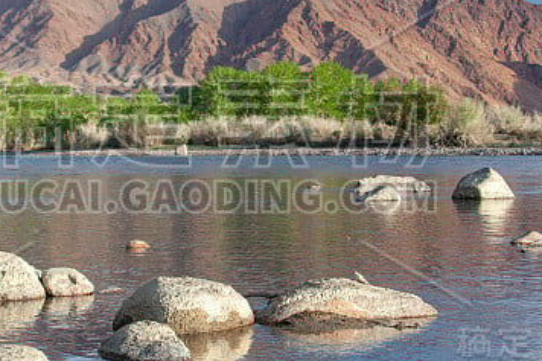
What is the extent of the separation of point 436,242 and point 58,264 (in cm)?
926

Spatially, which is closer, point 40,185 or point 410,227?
point 410,227

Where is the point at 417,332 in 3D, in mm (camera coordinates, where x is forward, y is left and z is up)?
(13268, -2037, -2122)

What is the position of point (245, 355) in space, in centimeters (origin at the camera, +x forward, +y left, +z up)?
(1196, 33, -223)

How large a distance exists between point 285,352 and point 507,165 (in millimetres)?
52679

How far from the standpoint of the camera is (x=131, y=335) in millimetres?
11815

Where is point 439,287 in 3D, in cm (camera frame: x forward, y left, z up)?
(1685, -297, -188)

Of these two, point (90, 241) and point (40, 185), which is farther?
point (40, 185)

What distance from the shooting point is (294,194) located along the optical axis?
38902 millimetres

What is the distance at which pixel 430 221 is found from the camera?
91.8 ft

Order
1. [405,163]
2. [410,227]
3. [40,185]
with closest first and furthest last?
[410,227] < [40,185] < [405,163]

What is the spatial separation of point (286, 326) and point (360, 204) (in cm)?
2078

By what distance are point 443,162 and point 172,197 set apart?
116ft

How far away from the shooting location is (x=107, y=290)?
16.1 metres

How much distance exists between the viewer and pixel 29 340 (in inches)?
487

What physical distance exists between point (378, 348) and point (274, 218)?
16.7 metres

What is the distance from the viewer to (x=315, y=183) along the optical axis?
45.3 metres

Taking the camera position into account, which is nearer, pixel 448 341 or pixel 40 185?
pixel 448 341

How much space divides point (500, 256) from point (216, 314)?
9.22 meters

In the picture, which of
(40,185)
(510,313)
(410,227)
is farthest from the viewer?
(40,185)

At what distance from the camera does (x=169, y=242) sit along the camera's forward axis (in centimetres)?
2287

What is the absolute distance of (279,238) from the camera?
942 inches

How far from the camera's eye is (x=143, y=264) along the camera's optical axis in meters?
19.3
